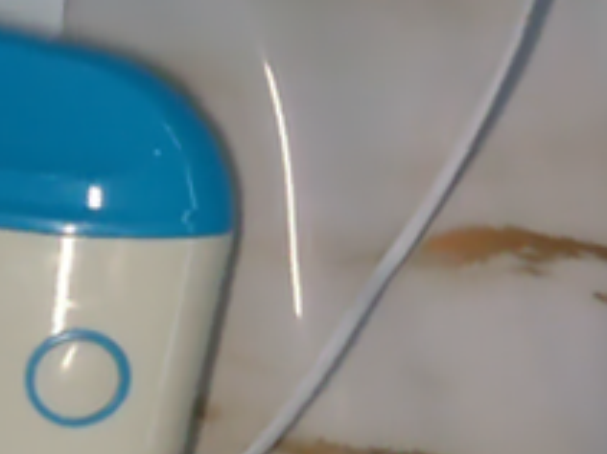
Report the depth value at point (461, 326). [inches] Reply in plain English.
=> It's about 15.7 inches away.
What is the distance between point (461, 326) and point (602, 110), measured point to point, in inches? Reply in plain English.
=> Roughly 3.1 inches.
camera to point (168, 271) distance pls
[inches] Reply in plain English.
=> Close to 15.2 inches.
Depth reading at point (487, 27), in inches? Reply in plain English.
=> That's 15.4 inches.
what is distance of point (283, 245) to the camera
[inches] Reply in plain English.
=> Its depth is about 15.9 inches.
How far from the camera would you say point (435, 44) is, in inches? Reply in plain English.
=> About 15.5 inches.
